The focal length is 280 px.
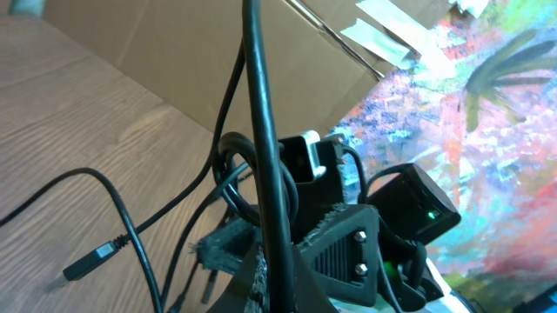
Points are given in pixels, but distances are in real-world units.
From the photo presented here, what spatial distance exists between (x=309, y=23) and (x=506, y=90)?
597mm

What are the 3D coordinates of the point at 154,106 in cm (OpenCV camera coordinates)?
(-34.5, -13.9, 77.9)

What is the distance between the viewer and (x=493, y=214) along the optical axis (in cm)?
102.7

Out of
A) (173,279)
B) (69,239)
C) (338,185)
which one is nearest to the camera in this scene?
(338,185)

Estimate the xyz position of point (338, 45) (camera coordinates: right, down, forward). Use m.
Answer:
(0.155, -0.289, 0.733)

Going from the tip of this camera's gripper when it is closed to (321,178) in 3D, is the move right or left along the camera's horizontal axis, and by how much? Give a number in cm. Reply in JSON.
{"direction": "right", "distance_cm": 3.7}

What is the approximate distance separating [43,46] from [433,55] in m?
0.977

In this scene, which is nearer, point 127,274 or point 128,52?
point 127,274

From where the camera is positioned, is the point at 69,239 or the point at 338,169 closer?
the point at 338,169

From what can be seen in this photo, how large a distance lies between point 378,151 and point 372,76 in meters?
0.257

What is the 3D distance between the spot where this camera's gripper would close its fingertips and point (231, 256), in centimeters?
13.0

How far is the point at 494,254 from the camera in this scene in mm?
1129

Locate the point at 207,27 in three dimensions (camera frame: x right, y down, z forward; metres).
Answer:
(-0.184, -0.333, 0.723)

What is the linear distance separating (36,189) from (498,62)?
3.515ft

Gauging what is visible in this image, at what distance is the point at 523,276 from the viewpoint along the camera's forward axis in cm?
119.1

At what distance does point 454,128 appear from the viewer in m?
0.862

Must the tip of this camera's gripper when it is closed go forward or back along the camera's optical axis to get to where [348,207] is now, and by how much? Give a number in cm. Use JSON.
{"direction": "forward", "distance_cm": 10.7}

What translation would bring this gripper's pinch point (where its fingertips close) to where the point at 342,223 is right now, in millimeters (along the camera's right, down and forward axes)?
(41, 9, 84)

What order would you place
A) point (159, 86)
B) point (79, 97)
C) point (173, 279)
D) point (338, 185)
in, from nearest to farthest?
1. point (338, 185)
2. point (173, 279)
3. point (79, 97)
4. point (159, 86)

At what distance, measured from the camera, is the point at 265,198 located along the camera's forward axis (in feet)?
0.262

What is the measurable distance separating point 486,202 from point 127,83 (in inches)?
48.59

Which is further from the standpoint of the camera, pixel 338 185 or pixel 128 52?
pixel 128 52

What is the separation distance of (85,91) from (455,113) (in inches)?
39.10

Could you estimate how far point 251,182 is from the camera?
831mm

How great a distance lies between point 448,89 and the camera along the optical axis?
0.803 meters

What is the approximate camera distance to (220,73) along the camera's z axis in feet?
2.571

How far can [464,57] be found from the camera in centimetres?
75.5
